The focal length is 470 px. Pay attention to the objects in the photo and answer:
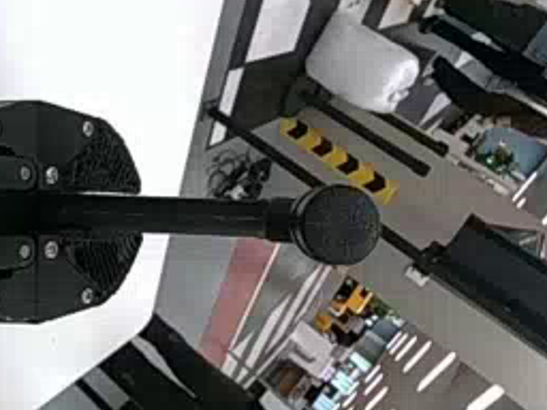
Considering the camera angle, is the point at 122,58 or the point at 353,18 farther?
the point at 353,18

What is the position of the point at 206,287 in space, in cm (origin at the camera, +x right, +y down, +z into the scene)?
(-51.7, 63.8, 359.8)

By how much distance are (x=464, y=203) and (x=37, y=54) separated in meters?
2.678

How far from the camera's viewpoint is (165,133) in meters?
0.602

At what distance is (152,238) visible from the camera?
732 millimetres

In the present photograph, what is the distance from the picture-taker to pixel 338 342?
10.883m

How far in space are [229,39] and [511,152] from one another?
1048.7 cm

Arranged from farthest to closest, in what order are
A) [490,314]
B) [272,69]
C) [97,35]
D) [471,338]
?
[471,338] → [272,69] → [490,314] → [97,35]

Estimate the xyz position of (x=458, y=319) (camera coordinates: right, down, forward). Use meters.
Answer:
(1.066, 0.660, 2.620)

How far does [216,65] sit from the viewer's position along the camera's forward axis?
6.307 feet

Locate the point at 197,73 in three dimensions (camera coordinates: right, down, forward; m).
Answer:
(-0.094, -0.163, 0.581)

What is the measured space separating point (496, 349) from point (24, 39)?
277.7 centimetres

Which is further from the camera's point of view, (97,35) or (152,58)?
(152,58)

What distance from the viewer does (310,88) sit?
2.682 meters

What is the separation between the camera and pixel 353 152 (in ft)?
9.199

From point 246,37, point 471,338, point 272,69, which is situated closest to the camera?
point 246,37

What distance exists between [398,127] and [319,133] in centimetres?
49.8

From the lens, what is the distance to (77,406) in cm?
304.6

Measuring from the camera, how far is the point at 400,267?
2732 millimetres

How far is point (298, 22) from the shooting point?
7.367ft

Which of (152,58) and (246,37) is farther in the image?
(246,37)

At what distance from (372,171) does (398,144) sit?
360 millimetres

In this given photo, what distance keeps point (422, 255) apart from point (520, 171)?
34.269 feet
